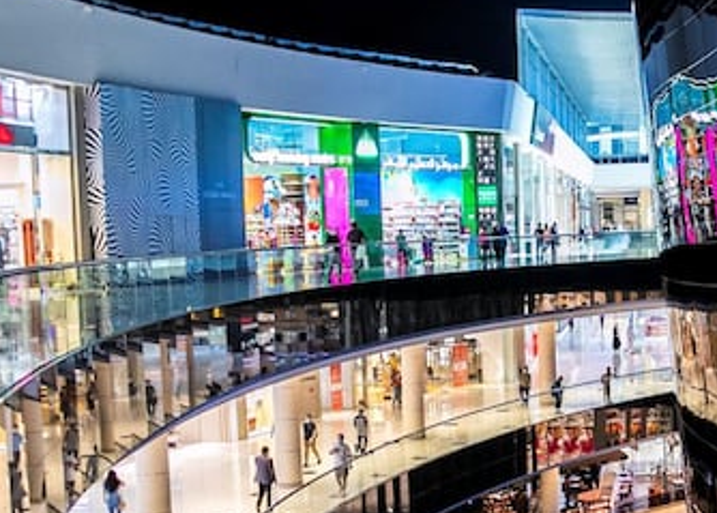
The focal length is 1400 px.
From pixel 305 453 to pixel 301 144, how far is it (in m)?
8.56

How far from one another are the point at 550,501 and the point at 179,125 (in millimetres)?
13788

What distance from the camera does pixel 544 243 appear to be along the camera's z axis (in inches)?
1271

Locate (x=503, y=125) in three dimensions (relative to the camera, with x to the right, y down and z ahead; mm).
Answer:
(4502, -4040, 43574)

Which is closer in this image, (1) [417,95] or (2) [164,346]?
(2) [164,346]

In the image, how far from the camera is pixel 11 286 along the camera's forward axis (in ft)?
38.0

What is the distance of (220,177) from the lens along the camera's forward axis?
3144 centimetres

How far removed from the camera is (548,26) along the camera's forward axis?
157 ft

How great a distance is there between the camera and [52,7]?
2390cm

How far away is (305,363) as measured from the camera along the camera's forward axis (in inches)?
952

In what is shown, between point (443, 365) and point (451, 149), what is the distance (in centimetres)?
701

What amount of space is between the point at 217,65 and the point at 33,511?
775 inches

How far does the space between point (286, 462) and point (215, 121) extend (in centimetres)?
760

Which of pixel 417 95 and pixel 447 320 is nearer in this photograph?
pixel 447 320

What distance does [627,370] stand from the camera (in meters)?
45.7

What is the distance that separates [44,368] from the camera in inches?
477

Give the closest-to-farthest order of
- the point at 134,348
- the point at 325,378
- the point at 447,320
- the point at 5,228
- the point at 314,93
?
the point at 134,348, the point at 5,228, the point at 447,320, the point at 314,93, the point at 325,378

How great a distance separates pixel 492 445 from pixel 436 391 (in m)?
12.1

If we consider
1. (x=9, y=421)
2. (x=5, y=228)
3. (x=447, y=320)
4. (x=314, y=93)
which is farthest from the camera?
(x=314, y=93)

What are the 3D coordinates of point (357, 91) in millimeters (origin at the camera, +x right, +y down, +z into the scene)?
(0, -4255, 36761)

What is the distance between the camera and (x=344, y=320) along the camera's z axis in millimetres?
25862

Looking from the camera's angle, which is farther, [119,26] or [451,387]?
[451,387]

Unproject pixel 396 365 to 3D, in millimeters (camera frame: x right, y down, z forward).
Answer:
(1164, 3367, 43029)
